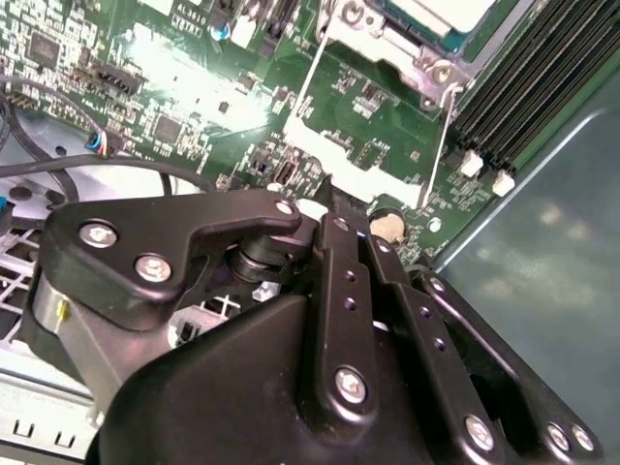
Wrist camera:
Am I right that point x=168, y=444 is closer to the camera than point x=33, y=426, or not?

Yes

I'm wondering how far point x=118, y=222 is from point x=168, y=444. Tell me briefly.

It's about 4.4 centimeters.

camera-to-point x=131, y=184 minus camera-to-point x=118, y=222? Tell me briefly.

It's 13.9 centimeters deeper.

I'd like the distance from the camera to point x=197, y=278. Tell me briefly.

Roughly 9.7 centimeters.

